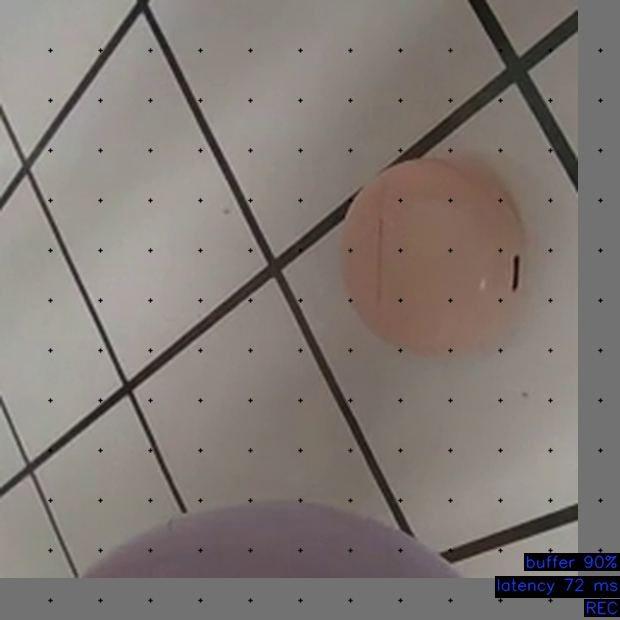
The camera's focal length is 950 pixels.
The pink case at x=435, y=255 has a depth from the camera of 23 centimeters.
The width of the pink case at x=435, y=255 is 5 centimeters.
